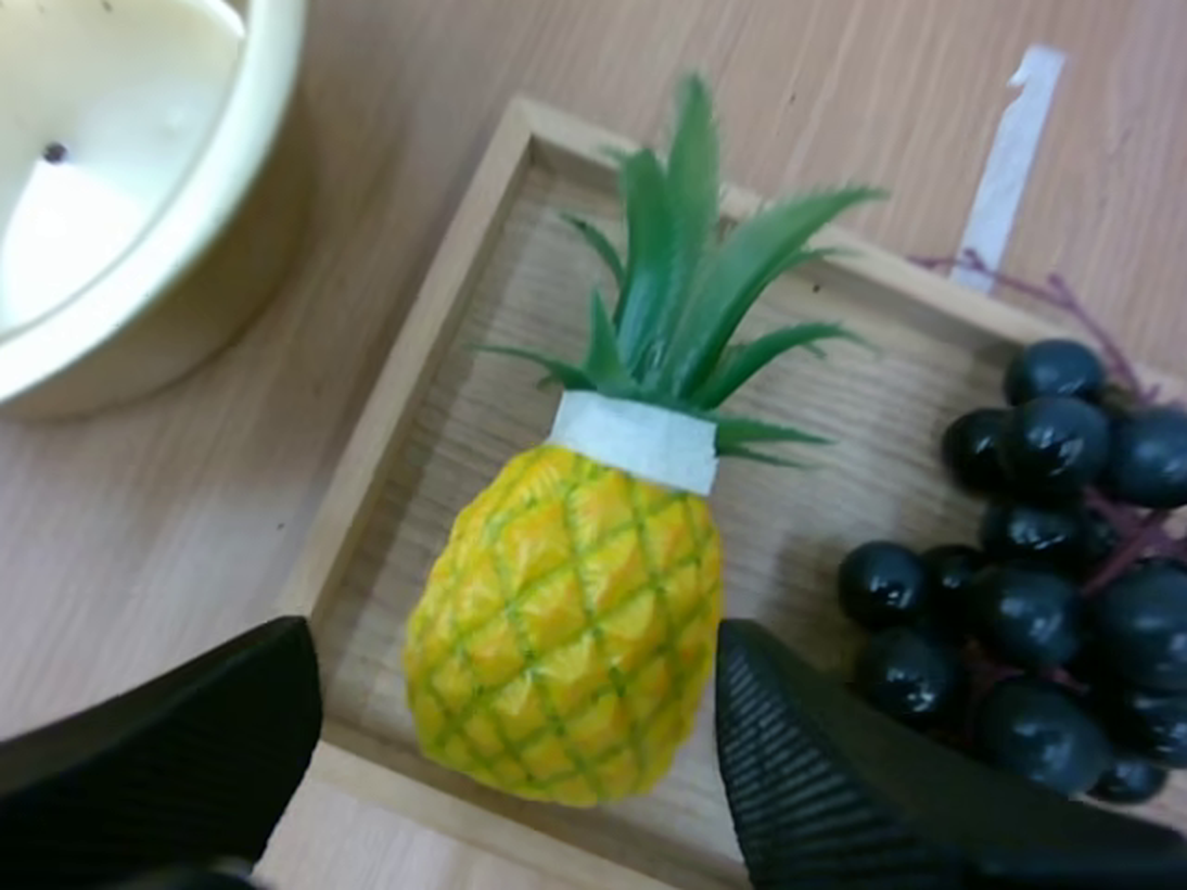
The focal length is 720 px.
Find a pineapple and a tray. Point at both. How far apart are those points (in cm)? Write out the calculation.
Pineapple: at (562, 625), depth ≈ 11.9 cm
Tray: at (451, 412), depth ≈ 17.9 cm
Gap in the image plane ≈ 4.9 cm
Depth gap = 17.9 - 11.9 = 6.0 cm
Straight-line distance = √(gap in the image plane² + depth gap²) = √(4.9² + 6.0²) = 7.7 cm
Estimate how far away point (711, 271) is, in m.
0.135
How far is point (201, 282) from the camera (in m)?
0.143
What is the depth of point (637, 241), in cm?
13.1
